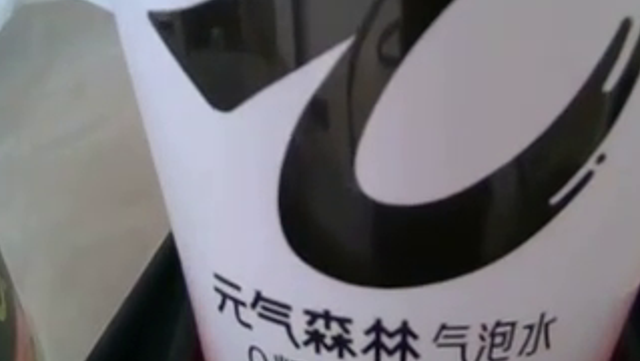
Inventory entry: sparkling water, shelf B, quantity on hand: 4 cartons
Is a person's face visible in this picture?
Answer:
No, there isn't one.
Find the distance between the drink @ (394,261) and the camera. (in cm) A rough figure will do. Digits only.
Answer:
6
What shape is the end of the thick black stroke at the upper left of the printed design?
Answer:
It narrows downward to a blunt, rounded point.
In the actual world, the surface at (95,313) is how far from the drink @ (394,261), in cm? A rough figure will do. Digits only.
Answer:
17
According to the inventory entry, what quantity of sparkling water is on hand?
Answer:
There are 4 cartons on hand.
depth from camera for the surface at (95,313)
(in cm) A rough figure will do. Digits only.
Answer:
21
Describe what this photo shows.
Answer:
A close-up view shows a pale container with a bold black design and Chinese lettering printed on it. A plain beige surface is visible to the left, with some dark areas near the bottom.
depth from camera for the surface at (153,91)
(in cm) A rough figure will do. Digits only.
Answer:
6
